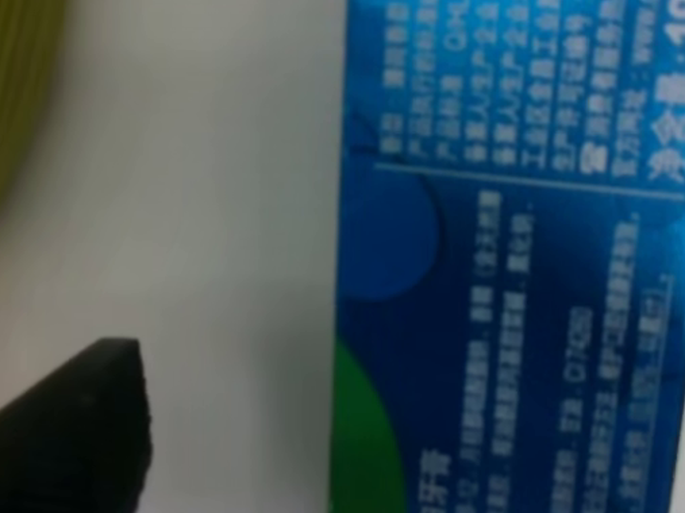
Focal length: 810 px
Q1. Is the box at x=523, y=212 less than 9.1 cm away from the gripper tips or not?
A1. yes

